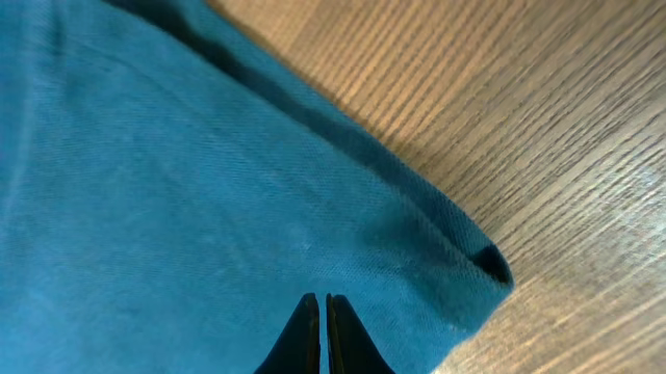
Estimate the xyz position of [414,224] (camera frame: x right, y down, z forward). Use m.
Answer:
(0.027, 0.013, 0.109)

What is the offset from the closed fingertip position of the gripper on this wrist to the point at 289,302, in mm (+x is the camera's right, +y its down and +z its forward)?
(-15, 9, 32)

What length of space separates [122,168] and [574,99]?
0.160 meters

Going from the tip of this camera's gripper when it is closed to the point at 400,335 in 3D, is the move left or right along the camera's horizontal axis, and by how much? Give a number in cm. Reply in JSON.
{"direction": "right", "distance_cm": 2.5}

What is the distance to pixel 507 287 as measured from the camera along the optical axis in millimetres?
108

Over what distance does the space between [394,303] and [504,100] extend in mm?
75

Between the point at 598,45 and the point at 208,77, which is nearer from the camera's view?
the point at 598,45

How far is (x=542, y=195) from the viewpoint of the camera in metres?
0.105

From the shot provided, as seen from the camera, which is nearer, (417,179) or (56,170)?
(417,179)

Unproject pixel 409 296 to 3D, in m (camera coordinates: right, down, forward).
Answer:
(0.027, 0.038, 0.114)

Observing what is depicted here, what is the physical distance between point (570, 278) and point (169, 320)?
0.151 metres

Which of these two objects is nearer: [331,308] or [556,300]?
[331,308]

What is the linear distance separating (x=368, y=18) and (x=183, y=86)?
68 mm

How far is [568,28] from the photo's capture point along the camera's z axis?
0.096m

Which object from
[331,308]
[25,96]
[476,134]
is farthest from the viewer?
[25,96]

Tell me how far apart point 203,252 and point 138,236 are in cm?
3.0

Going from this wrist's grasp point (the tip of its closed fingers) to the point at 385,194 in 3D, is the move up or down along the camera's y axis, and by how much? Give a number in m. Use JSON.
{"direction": "up", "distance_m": 0.032}

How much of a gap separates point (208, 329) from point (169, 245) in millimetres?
38

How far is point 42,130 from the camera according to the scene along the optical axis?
13.7 cm

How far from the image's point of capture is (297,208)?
11.8 centimetres

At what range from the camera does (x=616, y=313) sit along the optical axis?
0.105m

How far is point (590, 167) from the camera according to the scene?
0.101m

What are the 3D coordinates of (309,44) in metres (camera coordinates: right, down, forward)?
(-0.007, -0.047, 0.113)

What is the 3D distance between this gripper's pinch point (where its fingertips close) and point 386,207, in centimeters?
3.7

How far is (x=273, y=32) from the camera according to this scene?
11.4 centimetres

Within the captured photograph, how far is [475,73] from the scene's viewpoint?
0.103 m

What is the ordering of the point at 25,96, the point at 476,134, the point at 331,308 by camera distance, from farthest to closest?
the point at 25,96 > the point at 476,134 > the point at 331,308
